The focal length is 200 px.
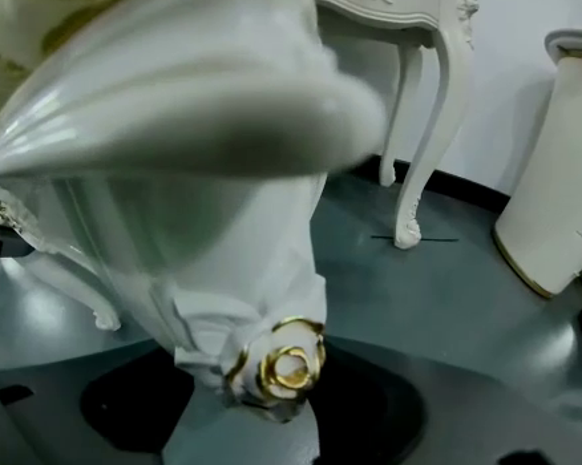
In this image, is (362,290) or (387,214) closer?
(362,290)

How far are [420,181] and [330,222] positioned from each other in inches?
10.59

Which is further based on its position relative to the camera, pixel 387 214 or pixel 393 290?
pixel 387 214

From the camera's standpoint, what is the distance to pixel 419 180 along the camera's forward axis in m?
0.464

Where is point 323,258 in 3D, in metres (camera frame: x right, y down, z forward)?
(0.082, 0.064, 0.506)

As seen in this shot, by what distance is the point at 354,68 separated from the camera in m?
0.646

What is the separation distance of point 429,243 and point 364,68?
0.645 meters

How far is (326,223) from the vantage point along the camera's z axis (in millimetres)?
613

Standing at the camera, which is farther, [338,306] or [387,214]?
[387,214]

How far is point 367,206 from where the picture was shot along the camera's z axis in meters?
0.701

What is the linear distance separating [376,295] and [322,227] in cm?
24.6

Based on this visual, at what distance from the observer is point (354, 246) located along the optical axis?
21.49 inches

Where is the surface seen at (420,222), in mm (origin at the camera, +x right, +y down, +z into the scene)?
(439, -35, 653)

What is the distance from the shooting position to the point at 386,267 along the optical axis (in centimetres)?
48.9

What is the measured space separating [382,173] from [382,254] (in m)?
0.443

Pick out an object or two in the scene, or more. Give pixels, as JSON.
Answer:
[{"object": "gold rosette", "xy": [291, 367]}]

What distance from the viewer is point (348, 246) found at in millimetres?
545

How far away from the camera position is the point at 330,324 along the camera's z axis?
375 millimetres
